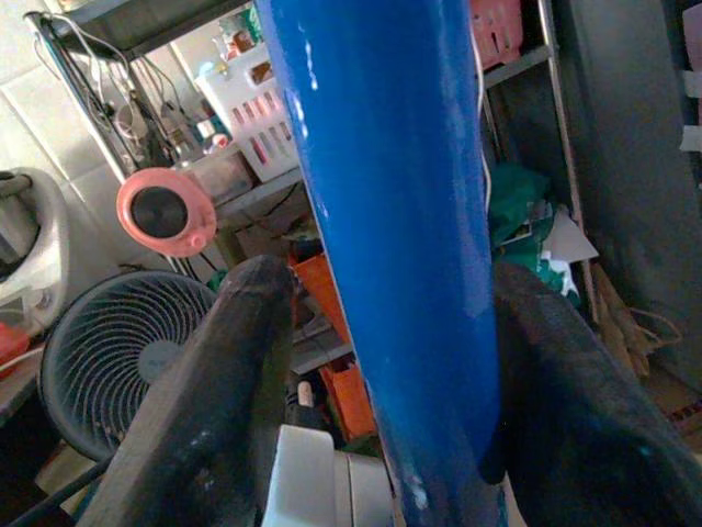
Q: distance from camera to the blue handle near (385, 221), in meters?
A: 0.055 m.
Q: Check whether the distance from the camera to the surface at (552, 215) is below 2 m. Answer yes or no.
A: Yes.
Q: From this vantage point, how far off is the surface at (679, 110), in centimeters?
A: 61.3 cm.
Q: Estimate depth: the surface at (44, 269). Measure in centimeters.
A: 88.3 cm.
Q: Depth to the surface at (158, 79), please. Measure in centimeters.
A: 101.4 cm.
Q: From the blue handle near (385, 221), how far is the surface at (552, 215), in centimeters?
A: 93.7 cm.
